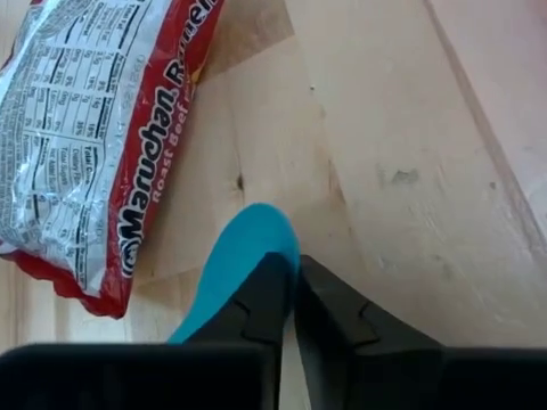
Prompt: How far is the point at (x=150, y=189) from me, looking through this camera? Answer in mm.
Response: 127

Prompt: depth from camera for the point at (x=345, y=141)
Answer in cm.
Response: 11.9

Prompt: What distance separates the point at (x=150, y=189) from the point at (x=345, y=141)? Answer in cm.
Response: 6.8

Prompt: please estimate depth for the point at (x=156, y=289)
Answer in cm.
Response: 13.6

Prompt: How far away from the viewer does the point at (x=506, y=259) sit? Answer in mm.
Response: 95

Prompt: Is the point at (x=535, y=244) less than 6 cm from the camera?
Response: no

